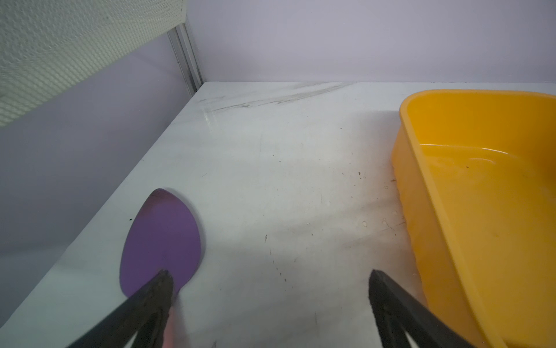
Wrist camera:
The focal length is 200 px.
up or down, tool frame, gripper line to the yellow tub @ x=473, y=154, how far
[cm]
0.4 cm up

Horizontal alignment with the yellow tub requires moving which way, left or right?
Right

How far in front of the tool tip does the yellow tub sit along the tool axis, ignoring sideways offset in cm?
Approx. 14.4 cm

